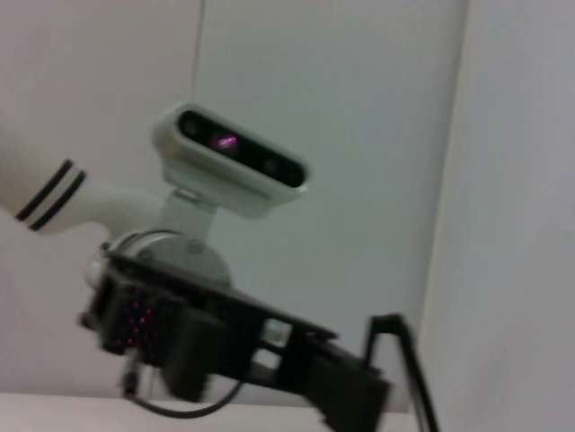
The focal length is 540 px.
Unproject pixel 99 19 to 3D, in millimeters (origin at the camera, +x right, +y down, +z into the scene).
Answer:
(-237, -241, 670)

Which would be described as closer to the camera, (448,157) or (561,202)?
(561,202)

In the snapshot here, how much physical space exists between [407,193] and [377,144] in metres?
0.086

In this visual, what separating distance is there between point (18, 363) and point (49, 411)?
78 mm

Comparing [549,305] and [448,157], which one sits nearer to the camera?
[549,305]

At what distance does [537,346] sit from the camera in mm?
597

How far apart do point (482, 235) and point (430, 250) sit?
0.372ft

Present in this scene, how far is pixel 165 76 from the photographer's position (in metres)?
0.697

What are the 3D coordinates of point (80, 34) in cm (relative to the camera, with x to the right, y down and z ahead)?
(-25.8, -22.1, 66.5)

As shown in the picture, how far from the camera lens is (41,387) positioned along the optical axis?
67.8 cm

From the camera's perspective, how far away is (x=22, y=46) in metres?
0.649

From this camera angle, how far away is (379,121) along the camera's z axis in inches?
30.76

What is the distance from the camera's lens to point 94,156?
0.680 m

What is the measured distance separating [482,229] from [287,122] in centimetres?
29.4

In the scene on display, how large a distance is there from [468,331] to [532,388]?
0.127m

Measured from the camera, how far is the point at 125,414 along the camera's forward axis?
661 mm

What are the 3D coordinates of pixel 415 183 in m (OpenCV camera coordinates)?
(0.180, -0.050, 0.803)

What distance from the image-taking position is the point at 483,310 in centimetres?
68.9

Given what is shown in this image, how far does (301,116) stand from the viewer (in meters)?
0.749

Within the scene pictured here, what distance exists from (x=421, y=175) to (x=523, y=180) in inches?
6.76
